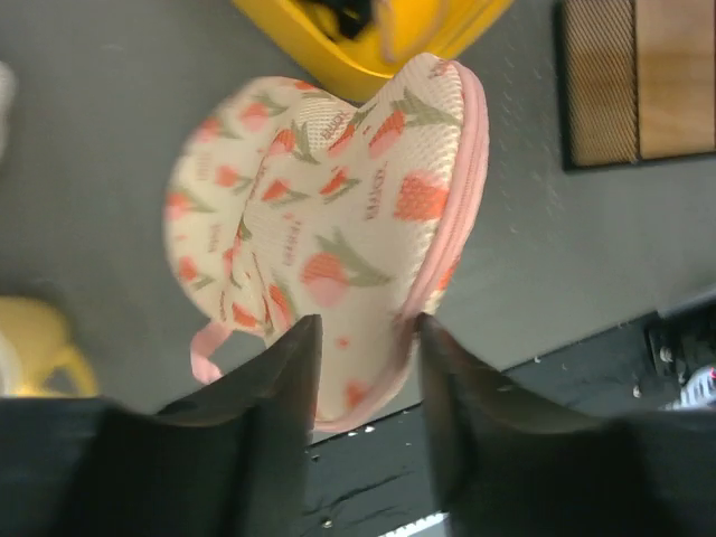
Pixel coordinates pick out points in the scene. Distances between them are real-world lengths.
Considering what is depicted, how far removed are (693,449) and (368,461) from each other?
0.426m

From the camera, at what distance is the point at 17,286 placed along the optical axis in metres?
0.347

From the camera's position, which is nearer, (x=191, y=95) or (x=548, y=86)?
(x=191, y=95)

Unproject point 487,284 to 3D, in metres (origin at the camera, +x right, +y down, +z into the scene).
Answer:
(0.121, 0.015, 0.429)

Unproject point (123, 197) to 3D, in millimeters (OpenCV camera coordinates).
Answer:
(-197, -59, 355)

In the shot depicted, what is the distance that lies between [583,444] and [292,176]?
0.211 metres

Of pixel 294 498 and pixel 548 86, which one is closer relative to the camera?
pixel 294 498

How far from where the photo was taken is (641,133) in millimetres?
423

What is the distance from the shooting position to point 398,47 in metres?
0.380

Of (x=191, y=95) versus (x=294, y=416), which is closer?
(x=294, y=416)

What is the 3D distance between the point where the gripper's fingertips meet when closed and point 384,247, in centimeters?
2.8

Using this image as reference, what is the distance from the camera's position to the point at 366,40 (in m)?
0.372

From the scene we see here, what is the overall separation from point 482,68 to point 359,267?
32.4cm

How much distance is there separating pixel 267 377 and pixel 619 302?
1.547ft

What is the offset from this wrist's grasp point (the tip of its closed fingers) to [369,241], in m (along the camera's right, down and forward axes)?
(0.001, -0.029, 0.011)

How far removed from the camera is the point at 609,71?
1.343 ft

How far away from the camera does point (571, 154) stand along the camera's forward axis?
0.416 meters

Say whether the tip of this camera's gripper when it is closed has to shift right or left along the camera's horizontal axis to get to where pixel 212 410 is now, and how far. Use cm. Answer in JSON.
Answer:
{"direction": "left", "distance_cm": 2.6}

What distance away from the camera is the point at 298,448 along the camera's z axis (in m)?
0.102

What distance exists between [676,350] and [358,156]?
1.541ft

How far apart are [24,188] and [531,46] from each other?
0.456 m

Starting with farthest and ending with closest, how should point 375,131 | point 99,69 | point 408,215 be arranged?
point 99,69 → point 375,131 → point 408,215

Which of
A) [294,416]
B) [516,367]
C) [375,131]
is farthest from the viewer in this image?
[516,367]

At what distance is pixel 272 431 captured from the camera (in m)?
0.077

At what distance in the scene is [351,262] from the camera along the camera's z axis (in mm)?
165

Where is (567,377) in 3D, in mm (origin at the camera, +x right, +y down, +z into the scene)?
(214, 114, 455)

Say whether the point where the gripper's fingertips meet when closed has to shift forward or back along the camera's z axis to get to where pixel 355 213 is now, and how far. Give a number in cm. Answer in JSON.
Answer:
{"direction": "forward", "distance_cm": 2.2}
